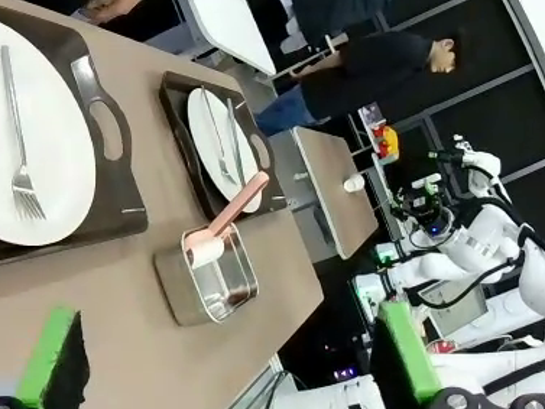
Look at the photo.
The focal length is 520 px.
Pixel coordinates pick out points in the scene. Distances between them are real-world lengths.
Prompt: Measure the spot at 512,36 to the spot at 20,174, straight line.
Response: Estimated: 439 cm.

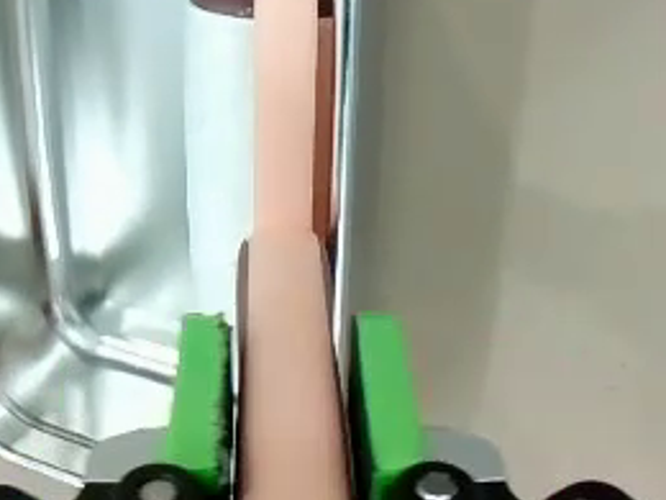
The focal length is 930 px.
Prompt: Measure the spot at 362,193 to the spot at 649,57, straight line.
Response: Estimated: 8 cm.

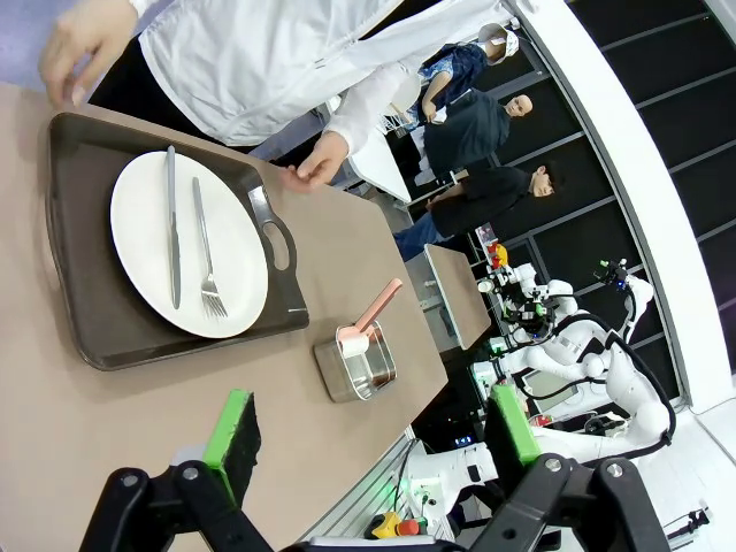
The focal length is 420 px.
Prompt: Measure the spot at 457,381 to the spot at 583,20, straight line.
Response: Estimated: 405 cm.

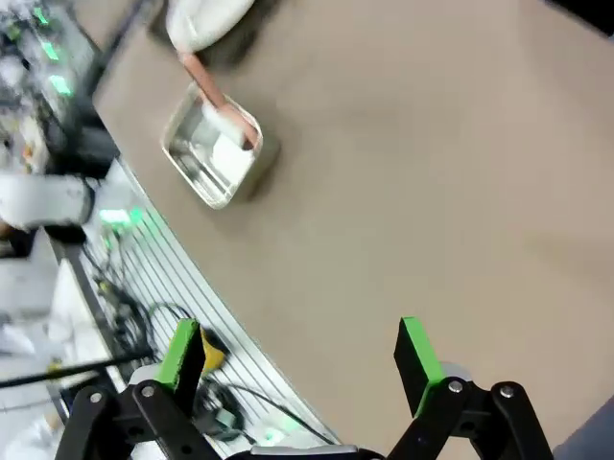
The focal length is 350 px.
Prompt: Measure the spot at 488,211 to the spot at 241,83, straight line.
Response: Estimated: 40 cm.

